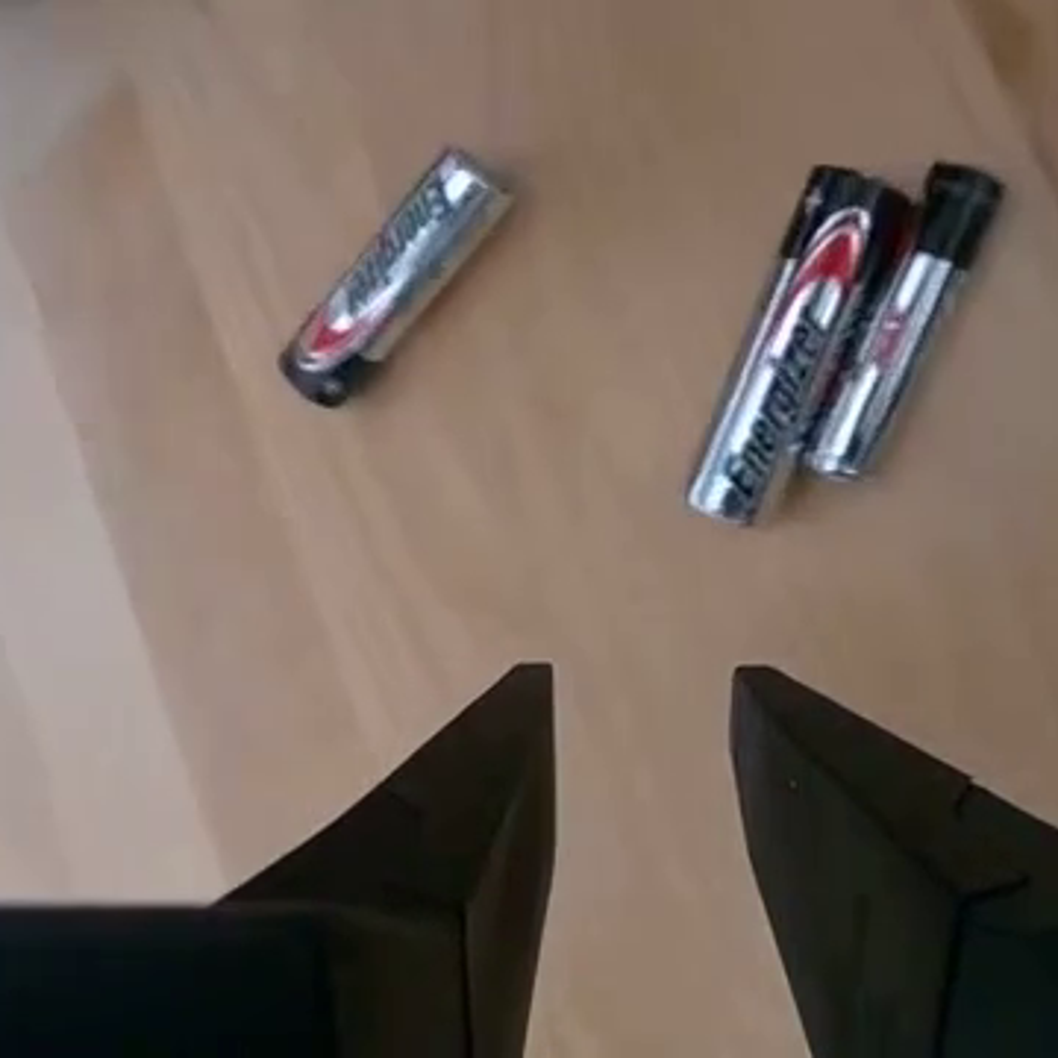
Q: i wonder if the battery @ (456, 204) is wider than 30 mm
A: No.
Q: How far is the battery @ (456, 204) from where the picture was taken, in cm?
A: 15.5 cm.
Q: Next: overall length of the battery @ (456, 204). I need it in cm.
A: 4.9 cm or so.
